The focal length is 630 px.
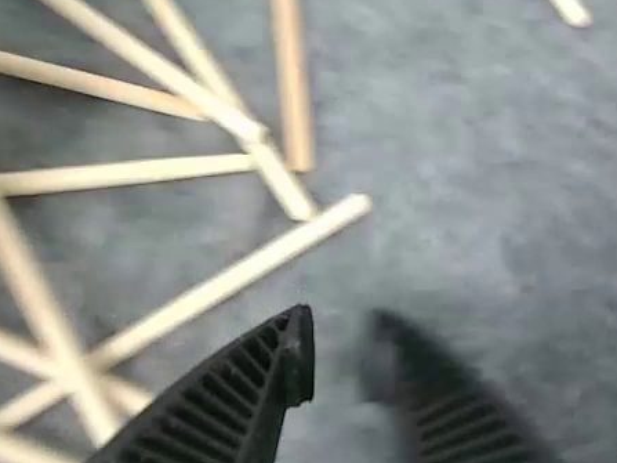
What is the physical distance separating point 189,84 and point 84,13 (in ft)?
0.128

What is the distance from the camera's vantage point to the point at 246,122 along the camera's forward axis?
19.9 cm

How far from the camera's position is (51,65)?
7.74 inches

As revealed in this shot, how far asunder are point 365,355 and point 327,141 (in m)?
0.071

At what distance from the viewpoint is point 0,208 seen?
0.612 feet

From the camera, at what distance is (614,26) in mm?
220

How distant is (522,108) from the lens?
8.32 inches

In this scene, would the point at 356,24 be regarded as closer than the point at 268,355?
No

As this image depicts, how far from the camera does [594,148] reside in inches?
8.20

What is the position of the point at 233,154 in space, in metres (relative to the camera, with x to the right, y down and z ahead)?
(-0.024, -0.025, 0.200)

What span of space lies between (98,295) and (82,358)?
0.72 inches

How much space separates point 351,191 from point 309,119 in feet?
0.094

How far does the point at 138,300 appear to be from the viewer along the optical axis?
186mm

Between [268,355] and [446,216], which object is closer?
[268,355]

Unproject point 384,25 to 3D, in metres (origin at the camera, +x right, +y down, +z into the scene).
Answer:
(0.027, -0.072, 0.217)

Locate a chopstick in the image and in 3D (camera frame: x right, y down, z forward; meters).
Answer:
(228, 275), at (-0.024, 0.013, 0.189)

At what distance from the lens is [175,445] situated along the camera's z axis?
0.093m
